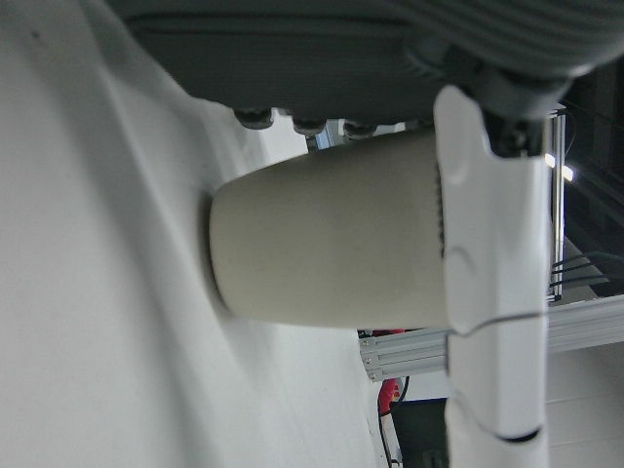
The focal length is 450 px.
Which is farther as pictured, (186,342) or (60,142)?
(186,342)

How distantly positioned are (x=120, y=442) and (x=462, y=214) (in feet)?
0.272

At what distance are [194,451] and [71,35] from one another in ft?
0.363

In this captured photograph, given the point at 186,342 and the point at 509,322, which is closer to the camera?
the point at 509,322

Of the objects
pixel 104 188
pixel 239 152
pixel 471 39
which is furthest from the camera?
pixel 239 152

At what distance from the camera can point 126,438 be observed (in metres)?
0.096

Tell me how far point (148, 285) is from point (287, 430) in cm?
13.4

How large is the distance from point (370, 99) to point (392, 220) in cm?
3.2

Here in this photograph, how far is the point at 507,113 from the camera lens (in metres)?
0.071

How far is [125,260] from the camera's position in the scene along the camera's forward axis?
109mm

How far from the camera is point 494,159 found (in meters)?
0.075

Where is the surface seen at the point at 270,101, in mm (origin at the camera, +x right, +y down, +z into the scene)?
(-9, -29, 99)

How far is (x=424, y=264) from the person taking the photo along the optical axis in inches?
4.44

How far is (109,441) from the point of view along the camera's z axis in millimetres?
90

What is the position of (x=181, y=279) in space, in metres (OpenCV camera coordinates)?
(-0.040, 0.014, 0.137)

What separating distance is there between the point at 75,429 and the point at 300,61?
3.10 inches

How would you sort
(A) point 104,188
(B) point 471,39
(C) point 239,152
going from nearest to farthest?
(B) point 471,39 → (A) point 104,188 → (C) point 239,152

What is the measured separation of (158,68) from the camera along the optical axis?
0.151m

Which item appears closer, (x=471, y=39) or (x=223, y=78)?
(x=471, y=39)

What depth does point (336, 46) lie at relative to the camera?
77 mm

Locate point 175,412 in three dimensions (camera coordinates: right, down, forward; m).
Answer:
(-0.036, 0.047, 0.118)

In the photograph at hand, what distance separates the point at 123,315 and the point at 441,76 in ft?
0.277

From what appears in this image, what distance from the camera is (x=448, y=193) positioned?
8.4 cm
